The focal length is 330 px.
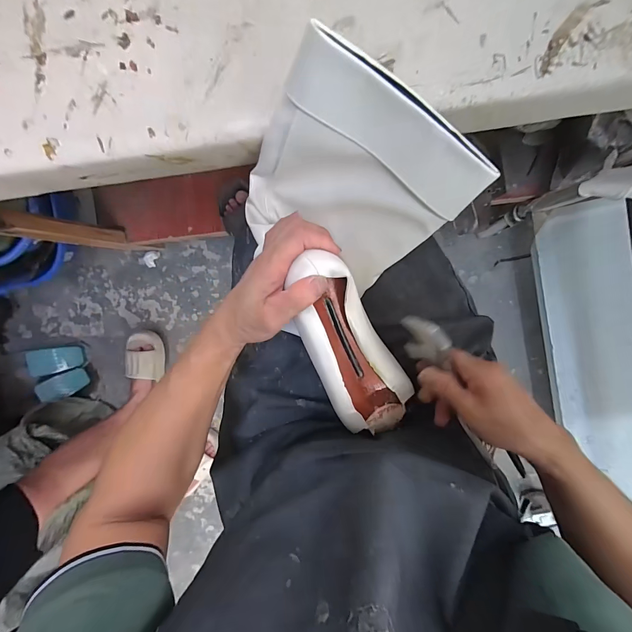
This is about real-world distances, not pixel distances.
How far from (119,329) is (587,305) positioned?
1.285m

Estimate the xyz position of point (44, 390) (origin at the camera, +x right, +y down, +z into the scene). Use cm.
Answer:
(-85.2, 23.3, 103.1)

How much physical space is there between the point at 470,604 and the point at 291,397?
242 millimetres

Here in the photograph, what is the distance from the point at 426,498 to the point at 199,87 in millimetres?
385

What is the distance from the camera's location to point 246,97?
0.290 metres

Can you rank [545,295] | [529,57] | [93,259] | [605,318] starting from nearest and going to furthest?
[529,57] → [605,318] → [545,295] → [93,259]

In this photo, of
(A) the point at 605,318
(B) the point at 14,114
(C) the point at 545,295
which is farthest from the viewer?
(C) the point at 545,295

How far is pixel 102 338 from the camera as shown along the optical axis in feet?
3.530

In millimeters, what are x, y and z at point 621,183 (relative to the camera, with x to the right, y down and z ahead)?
(355, -154, 383)

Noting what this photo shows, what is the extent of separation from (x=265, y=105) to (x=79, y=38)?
0.183 metres

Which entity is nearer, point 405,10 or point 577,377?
point 405,10

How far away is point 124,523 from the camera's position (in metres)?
0.290

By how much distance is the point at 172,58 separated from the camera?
293mm

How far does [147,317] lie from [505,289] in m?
1.094

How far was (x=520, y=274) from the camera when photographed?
3.020 ft

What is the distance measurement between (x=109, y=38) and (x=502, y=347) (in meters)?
1.086

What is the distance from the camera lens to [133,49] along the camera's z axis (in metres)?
0.295

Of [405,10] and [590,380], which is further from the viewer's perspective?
[590,380]

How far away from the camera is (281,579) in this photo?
0.195 meters

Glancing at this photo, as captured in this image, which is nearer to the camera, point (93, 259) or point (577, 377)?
point (577, 377)

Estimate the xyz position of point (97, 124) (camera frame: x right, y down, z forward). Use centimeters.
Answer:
(-20.2, -17.7, 30.4)

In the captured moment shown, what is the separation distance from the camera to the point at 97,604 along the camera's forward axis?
208mm

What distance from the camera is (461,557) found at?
210 mm
